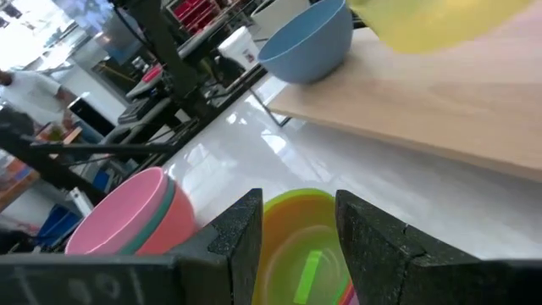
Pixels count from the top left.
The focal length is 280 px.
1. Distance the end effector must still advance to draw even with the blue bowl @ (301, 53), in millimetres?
269mm
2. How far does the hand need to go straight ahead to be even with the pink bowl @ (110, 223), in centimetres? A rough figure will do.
24cm
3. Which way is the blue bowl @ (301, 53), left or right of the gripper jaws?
Right
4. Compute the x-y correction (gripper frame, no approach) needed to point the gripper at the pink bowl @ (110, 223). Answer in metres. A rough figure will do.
0.25m to the left / 0.18m down
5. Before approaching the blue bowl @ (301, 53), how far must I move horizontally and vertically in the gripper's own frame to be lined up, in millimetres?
23mm to the right / 52mm up
